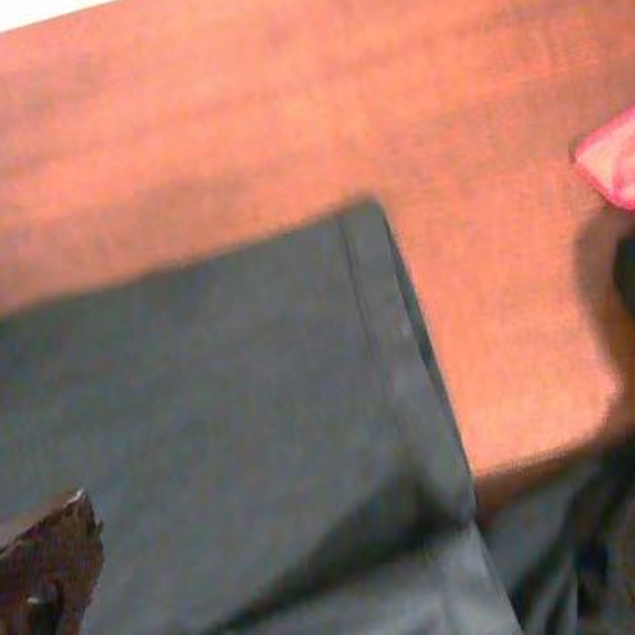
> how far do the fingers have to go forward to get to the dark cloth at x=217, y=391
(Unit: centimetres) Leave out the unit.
20.0
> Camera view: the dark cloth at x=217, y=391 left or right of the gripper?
left
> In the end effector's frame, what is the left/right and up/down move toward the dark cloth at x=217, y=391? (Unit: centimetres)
7.9 to the left; 10.3 down
